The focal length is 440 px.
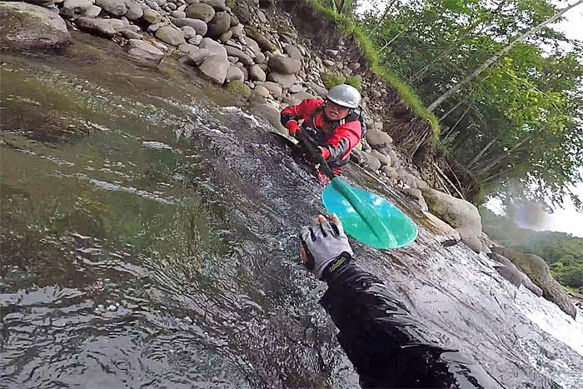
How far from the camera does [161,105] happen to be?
146 inches

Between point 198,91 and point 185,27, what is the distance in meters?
1.57

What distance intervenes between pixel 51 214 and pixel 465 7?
36.1 feet

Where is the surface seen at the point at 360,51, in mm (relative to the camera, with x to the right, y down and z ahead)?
(1444, -3011, 9242)

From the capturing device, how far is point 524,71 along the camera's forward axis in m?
11.4

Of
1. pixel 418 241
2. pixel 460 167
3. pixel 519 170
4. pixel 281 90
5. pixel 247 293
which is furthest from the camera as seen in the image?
pixel 519 170

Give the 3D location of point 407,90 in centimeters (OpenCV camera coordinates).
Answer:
(280, -251, 1059)

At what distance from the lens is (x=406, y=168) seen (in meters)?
8.70

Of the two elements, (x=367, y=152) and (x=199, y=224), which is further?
(x=367, y=152)

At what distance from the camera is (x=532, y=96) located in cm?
873

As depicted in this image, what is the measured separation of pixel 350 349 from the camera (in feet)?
6.66

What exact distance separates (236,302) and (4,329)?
35.9 inches

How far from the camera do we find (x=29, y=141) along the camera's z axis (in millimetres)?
2414

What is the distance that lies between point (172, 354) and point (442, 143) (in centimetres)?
1186

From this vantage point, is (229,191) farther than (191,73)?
No

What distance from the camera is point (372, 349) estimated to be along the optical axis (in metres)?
1.82

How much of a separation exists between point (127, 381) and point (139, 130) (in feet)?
6.82

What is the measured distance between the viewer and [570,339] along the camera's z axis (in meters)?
5.06

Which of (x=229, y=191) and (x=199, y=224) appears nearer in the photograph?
(x=199, y=224)

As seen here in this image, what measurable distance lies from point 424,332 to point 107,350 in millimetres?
1250

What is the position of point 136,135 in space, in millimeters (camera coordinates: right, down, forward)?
(-1069, -407, 3025)

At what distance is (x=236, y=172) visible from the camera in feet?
11.3

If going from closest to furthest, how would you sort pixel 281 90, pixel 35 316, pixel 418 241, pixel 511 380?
pixel 35 316
pixel 511 380
pixel 418 241
pixel 281 90
